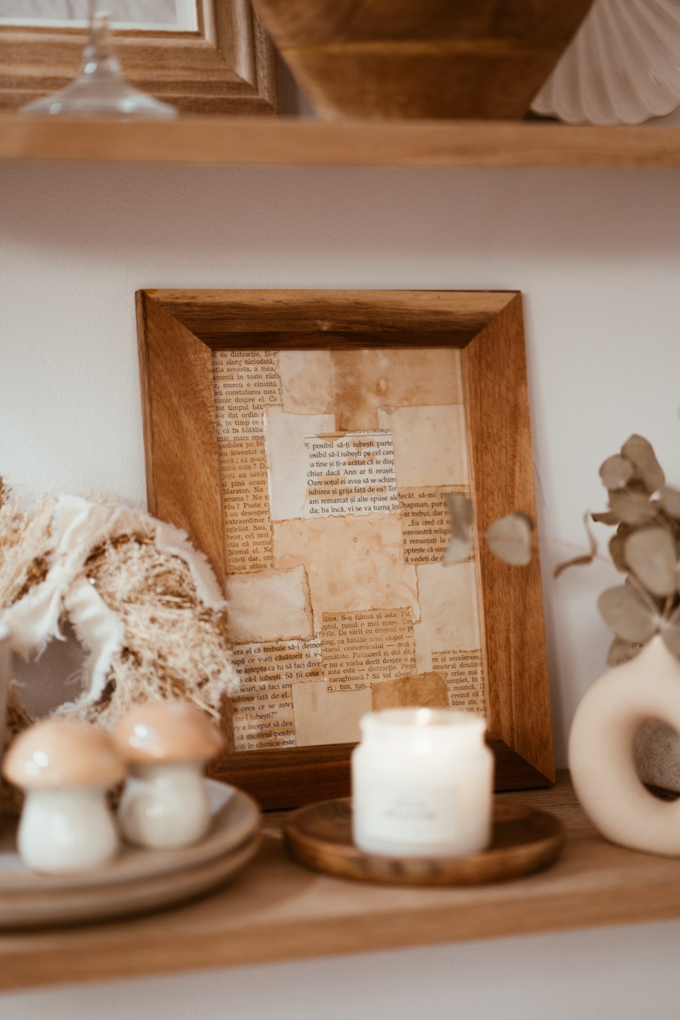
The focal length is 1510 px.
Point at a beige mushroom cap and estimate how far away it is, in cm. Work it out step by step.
Location: (166, 734)
Edge pixels: (112, 732), (222, 736)
Size in pixels = sqrt((222 - 112)**2 + (736 - 732)**2) = 110 px
Physical size ~ 3.8 cm
Distance = focal length * physical size / size in pixels = 1510 * 3.8 / 110 = 52.2 cm
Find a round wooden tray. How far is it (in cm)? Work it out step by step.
Location: (491, 864)
Edge pixels: (287, 846), (561, 848)
Size in pixels = sqrt((561 - 287)**2 + (848 - 846)**2) = 274 px
Physical size ~ 9.7 cm
Distance = focal length * physical size / size in pixels = 1510 * 9.7 / 274 = 53.5 cm
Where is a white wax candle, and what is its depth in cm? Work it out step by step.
Location: (422, 783)
Edge pixels: (421, 709), (423, 856)
Size in pixels = sqrt((423 - 421)**2 + (856 - 709)**2) = 147 px
Physical size ~ 5.2 cm
Distance = focal length * physical size / size in pixels = 1510 * 5.2 / 147 = 53.4 cm
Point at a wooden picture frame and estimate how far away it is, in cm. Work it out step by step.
Location: (487, 453)
Edge pixels: (251, 294), (540, 783)
Size in pixels = sqrt((540 - 251)**2 + (783 - 294)**2) = 568 px
Physical size ~ 24.8 cm
Distance = focal length * physical size / size in pixels = 1510 * 24.8 / 568 = 65.9 cm
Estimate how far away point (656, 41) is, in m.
0.680
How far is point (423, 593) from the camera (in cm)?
66.2
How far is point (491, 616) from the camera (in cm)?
66.6
